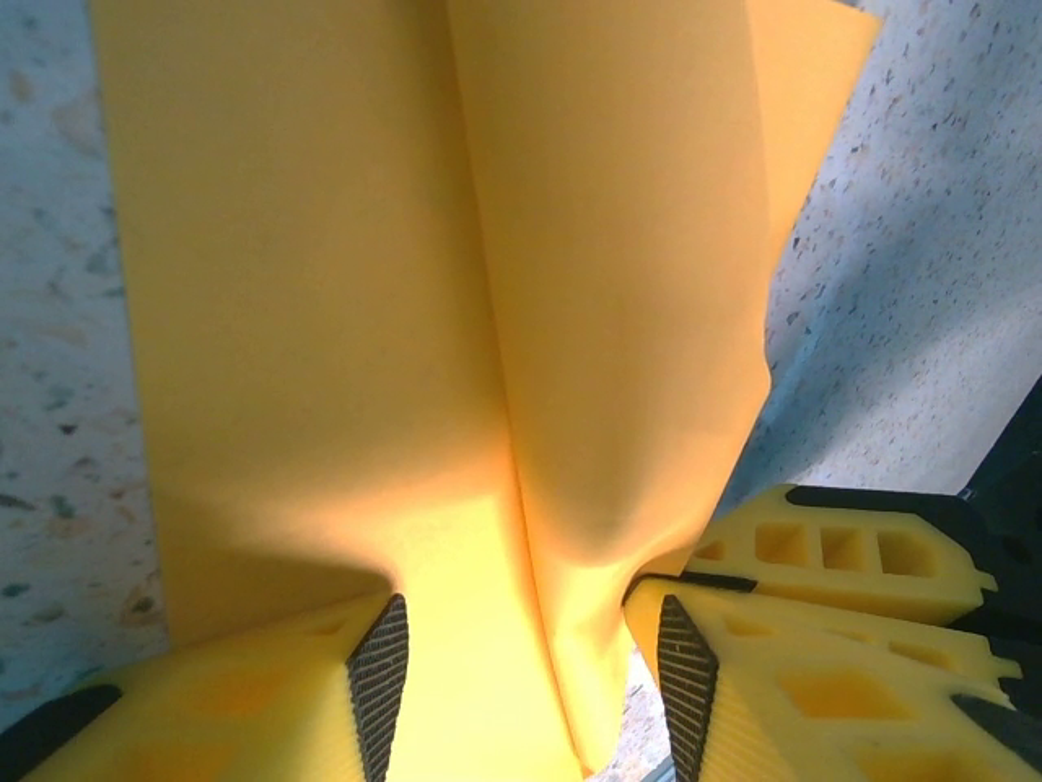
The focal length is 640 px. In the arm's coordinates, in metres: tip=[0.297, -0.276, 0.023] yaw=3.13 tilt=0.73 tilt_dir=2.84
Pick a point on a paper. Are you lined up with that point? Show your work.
Paper: pixel (450, 253)
Spot straight below the gripper: (477, 568)
Offset right in the picture ≈ 0.000 m
Offset up in the picture ≈ 0.054 m
Picture right, in the arm's axes = (cos(yaw), sin(yaw)) = (cos(3.13), sin(3.13)) = (-1.000, 0.012)
Picture up, in the arm's axes = (-sin(yaw), cos(yaw)) = (-0.012, -1.000)
Move = offset right · picture right + offset up · picture up = 0.000 · (-1.000, 0.012) + 0.054 · (-0.012, -1.000) = (-0.001, -0.054) m
New position = tip + move = (0.297, -0.276) + (-0.001, -0.054) = (0.296, -0.330) m
Distance to move = √((-0.001)² + (-0.054)²) = 0.054 m
Lined up (within 0.02 m)? 0.054 ≥ 0.02, so no
